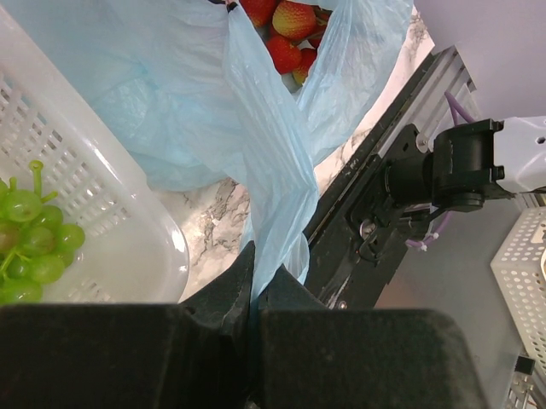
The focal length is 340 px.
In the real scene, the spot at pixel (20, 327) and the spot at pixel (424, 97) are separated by 58.6 centimeters, point to point.
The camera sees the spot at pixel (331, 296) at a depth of 38.1 centimeters.
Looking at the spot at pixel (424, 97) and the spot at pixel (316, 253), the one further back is the spot at pixel (424, 97).
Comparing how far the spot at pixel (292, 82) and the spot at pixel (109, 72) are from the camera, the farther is the spot at pixel (292, 82).
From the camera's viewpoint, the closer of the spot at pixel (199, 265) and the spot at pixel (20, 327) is the spot at pixel (20, 327).
